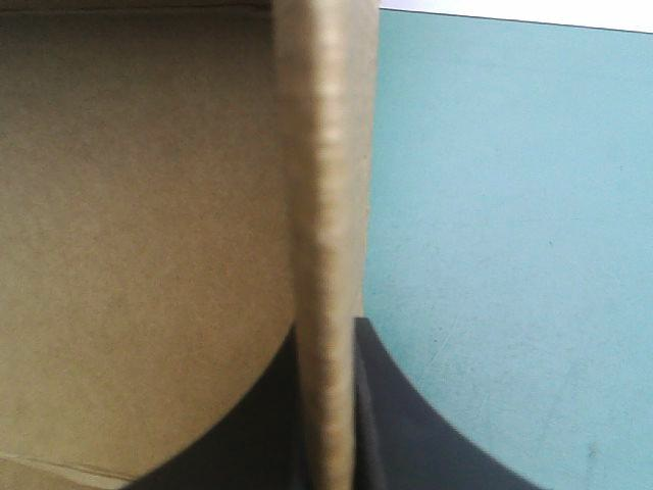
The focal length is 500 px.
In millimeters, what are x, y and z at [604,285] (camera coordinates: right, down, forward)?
(204, 47, 373)

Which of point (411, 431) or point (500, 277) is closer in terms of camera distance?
point (411, 431)

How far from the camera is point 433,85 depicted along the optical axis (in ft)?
1.506

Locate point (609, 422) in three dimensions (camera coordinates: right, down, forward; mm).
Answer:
(190, 134, 339)

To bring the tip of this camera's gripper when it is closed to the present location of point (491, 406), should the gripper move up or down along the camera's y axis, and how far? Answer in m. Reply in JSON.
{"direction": "down", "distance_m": 0.097}

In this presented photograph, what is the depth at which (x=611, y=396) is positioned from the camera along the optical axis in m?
0.345

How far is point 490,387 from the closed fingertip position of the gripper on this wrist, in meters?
0.276

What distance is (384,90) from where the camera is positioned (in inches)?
18.31

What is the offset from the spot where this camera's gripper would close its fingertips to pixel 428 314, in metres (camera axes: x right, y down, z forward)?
(0.077, 0.039, 0.261)

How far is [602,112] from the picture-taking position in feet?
1.392

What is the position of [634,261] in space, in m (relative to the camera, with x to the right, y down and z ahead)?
(0.228, 0.030, 0.376)

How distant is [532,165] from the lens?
1.363 ft

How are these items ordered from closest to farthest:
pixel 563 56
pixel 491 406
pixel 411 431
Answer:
pixel 411 431, pixel 491 406, pixel 563 56

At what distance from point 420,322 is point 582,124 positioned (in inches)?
8.48

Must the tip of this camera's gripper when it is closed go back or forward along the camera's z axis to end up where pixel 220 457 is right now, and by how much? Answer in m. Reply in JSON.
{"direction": "back", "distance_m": 0.057}

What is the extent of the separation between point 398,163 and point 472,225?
0.082m

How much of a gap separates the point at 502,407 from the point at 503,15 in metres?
0.346

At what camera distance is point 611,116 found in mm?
422

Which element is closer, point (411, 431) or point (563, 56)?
point (411, 431)

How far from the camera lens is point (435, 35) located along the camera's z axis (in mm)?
480

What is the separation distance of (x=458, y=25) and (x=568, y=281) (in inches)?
10.15

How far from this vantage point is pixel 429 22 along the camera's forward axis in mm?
486

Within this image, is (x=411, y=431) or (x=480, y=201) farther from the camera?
(x=480, y=201)

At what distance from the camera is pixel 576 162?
1.349ft

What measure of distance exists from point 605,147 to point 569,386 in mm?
193

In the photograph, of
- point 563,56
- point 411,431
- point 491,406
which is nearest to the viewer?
point 411,431

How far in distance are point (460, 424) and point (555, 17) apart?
14.32 inches
